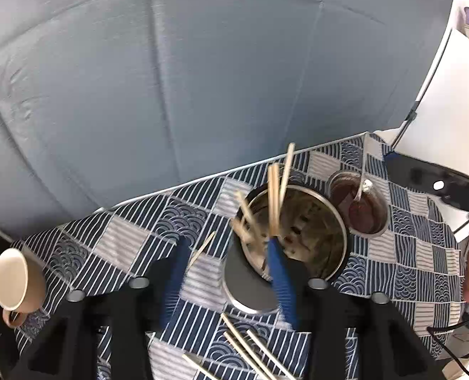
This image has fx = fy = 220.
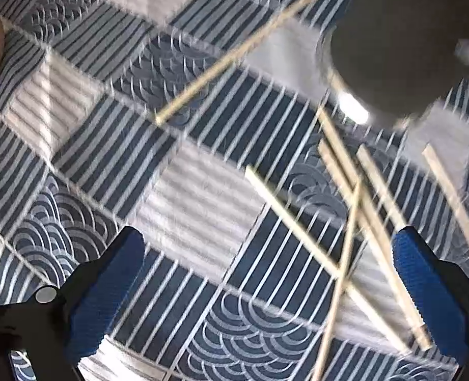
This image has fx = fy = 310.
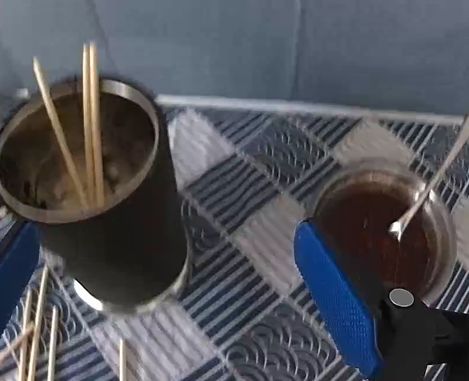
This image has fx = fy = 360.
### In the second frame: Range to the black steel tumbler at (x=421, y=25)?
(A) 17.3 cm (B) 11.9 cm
B

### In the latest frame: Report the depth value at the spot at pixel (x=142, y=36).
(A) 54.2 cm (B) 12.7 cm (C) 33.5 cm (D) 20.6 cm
C

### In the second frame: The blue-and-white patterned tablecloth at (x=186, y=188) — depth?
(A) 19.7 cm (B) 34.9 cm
A

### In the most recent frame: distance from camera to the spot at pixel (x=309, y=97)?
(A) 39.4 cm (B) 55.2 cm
A

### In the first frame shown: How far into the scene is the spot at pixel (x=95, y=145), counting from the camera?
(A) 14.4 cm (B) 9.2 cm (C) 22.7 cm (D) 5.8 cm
C

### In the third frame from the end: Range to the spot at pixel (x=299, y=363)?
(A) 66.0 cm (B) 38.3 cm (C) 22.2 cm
C

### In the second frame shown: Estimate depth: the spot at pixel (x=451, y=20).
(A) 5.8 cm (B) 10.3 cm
B

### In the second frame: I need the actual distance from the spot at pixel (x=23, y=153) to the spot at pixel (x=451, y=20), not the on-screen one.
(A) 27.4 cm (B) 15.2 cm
A

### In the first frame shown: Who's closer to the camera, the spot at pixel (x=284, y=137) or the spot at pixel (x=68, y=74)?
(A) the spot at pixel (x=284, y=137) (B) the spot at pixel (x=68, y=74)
B

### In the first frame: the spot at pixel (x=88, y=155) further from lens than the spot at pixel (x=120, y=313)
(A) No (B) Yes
B

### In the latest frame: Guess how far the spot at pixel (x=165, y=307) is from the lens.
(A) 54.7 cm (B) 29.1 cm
B

